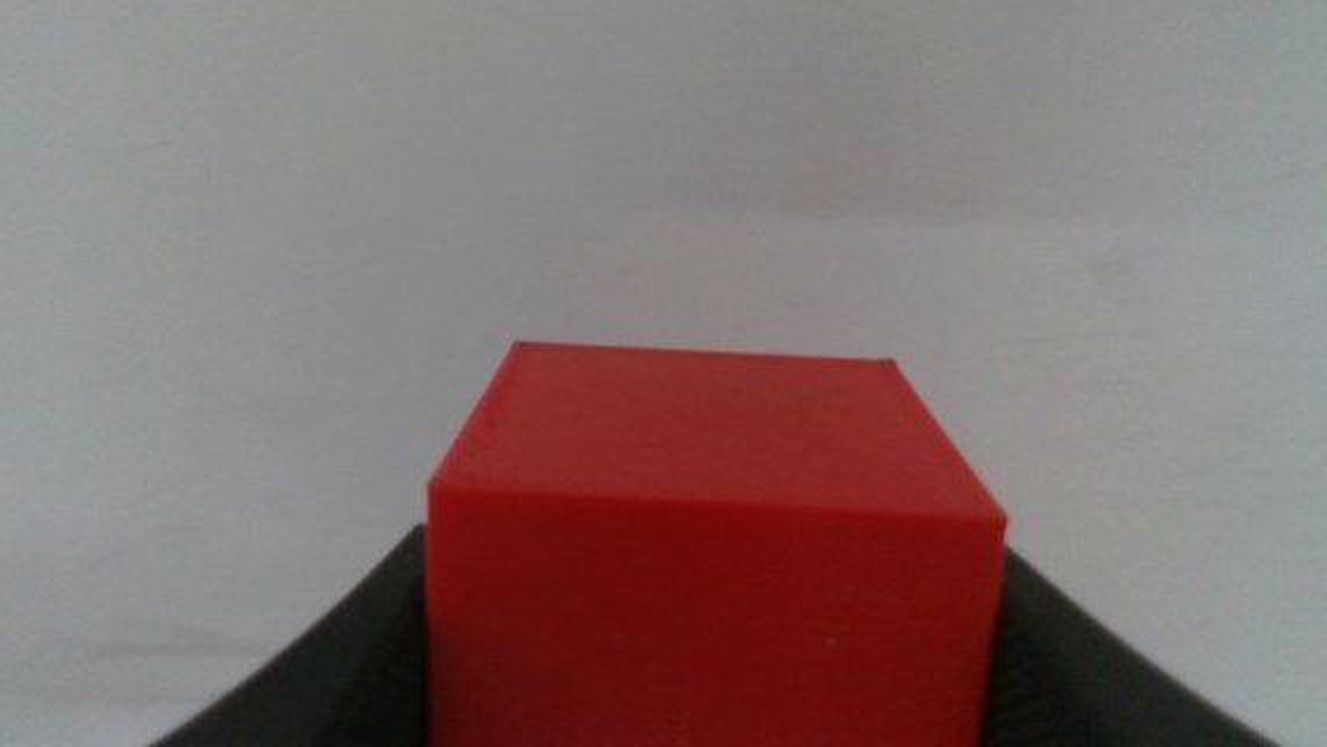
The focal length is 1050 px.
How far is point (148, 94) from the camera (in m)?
0.21
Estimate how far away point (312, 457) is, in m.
0.22
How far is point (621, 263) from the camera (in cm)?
21.0
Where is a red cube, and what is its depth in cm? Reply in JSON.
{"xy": [714, 516], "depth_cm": 9.7}
